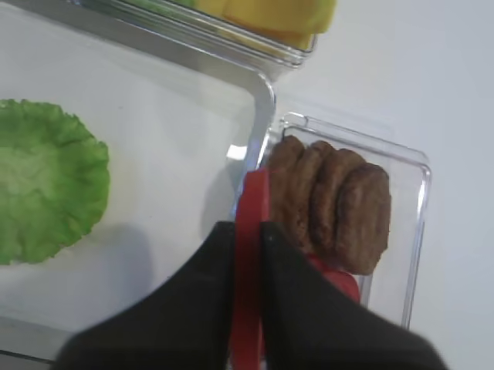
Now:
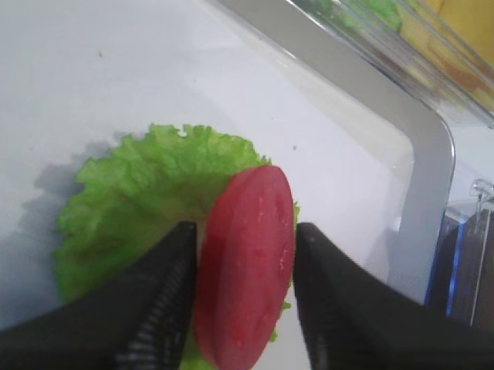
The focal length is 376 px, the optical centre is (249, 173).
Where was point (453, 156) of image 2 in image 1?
[273, 100]
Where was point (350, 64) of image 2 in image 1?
[164, 43]
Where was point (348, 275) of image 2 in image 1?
on the gripper
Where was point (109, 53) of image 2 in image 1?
out of view
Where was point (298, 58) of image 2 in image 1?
[129, 47]
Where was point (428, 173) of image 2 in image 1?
[264, 116]
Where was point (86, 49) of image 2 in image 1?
out of view
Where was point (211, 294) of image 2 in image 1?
out of view
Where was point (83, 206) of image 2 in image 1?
out of view
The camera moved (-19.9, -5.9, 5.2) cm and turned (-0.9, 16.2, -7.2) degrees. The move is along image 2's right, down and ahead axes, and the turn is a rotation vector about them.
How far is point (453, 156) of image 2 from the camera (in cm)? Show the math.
In image 1: (273, 100)
Lens distortion: small
Without the rotation = (273, 100) rotated by (0.9, -16.2, 7.2) degrees = (175, 89)
Parallax in x = 175 - 453 = -278 px
Pixels from centre = 175 - 249 = -74 px
Depth = (focal length * move right - pixels from centre * move ahead) / parallax = (376 * (-19.9) - (-74) * 5.2) / (-278) = (-7482.4 - (-384.8)) / (-278) = -7097.6 / (-278) = 25.5 cm
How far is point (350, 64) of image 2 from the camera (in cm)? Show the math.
In image 1: (164, 43)
Lens distortion: small
Without the rotation = (164, 43) rotated by (0.9, -16.2, 7.2) degrees = (61, 4)
Parallax in x = 61 - 350 = -289 px
Pixels from centre = 61 - 249 = -188 px
Depth = (focal length * move right - pixels from centre * move ahead) / parallax = (376 * (-19.9) - (-188) * 5.2) / (-289) = (-7482.4 - (-977.6)) / (-289) = -6504.8 / (-289) = 22.5 cm
